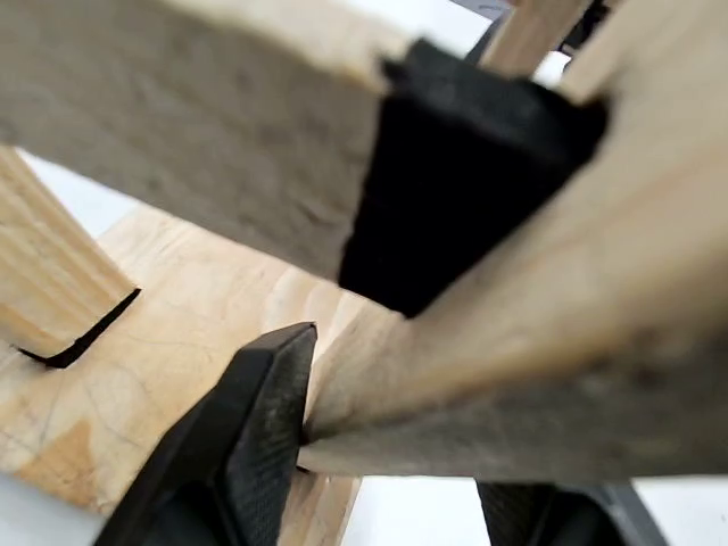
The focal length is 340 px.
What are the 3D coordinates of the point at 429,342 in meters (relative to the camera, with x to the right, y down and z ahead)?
(0.009, 0.007, 0.053)

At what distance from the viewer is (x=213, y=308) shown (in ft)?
0.454

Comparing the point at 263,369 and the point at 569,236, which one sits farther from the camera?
the point at 263,369

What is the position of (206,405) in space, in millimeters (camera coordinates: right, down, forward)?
(-29, 19, 61)

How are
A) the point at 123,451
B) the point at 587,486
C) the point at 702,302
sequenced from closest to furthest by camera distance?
the point at 702,302, the point at 587,486, the point at 123,451

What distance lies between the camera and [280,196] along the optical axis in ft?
0.156

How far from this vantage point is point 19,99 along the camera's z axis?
1.84 inches

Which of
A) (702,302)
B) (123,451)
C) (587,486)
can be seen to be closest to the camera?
(702,302)

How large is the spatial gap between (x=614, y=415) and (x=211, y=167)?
0.183ft

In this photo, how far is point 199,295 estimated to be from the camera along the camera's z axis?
141 millimetres

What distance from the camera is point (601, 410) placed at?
0.110 feet

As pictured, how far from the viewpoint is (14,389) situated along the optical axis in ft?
0.379

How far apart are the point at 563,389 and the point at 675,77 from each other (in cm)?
3.3

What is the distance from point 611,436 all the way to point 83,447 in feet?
0.467

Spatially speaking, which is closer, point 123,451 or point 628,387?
point 628,387

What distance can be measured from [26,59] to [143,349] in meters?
0.108

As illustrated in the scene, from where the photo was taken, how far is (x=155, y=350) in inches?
5.04

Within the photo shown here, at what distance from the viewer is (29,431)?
109 mm

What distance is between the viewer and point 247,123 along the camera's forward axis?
41mm

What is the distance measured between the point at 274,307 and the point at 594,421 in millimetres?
131

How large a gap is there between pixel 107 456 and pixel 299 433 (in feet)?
0.241

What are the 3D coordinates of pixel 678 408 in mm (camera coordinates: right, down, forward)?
(27, 10, 30)

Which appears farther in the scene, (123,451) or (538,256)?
(123,451)
